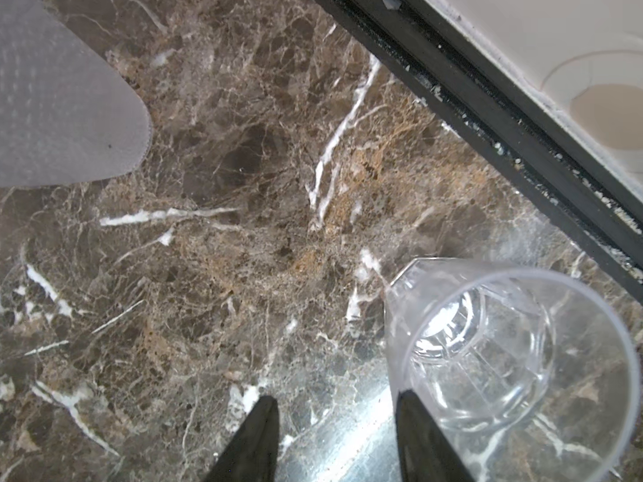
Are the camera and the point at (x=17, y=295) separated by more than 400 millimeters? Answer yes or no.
no
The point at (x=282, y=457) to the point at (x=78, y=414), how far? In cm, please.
approx. 13.7 centimeters
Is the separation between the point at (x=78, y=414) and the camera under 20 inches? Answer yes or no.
yes
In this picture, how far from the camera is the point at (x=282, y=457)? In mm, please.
approx. 201 millimeters
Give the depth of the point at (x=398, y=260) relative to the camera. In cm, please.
approx. 18.4 centimeters
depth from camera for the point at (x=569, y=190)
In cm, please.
approx. 19.7 centimeters
